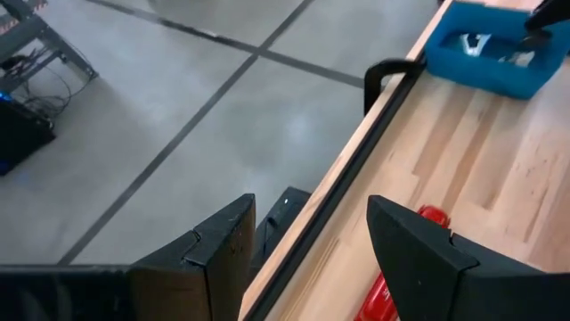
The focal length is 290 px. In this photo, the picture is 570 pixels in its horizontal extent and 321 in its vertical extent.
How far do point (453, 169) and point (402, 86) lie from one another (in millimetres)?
180

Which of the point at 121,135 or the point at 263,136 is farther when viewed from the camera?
the point at 121,135

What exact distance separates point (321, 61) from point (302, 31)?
0.382m

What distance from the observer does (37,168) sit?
6.706 feet

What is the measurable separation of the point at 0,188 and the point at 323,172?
7.530 ft

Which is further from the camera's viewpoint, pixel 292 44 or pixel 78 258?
pixel 292 44

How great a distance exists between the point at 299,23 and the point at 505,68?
1.940 metres

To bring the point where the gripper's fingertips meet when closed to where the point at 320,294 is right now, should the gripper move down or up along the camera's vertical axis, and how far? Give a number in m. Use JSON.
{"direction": "down", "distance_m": 0.159}

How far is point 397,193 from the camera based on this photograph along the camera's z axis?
434 millimetres

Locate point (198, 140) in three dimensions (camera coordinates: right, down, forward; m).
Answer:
(-0.553, -0.139, 1.797)

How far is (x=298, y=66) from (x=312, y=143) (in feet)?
2.067

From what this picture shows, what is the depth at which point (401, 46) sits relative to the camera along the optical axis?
1.778 m

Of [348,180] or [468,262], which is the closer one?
[468,262]

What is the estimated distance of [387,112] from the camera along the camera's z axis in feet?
1.636

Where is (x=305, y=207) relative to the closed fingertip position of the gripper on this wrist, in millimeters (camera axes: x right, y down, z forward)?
(19, 50, 342)

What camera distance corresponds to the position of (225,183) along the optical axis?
1583 millimetres

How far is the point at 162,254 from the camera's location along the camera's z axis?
6.3cm

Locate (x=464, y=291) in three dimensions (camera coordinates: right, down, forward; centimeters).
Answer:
(3.6, 2.6, 5.8)

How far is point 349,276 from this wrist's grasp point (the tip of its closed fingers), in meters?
0.321

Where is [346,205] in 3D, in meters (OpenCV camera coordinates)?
(0.092, 0.066, 0.443)

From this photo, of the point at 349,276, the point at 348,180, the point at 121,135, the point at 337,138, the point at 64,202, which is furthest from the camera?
the point at 121,135

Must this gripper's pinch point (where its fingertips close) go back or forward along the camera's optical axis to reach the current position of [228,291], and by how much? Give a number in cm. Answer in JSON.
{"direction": "back", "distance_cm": 3.7}

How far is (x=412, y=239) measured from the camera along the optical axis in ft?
0.247

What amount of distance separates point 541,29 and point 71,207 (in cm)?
224.5

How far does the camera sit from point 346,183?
1.479ft

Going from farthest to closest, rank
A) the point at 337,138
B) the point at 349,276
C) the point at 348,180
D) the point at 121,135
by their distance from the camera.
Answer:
the point at 121,135
the point at 337,138
the point at 348,180
the point at 349,276

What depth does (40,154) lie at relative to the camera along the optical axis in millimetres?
2121
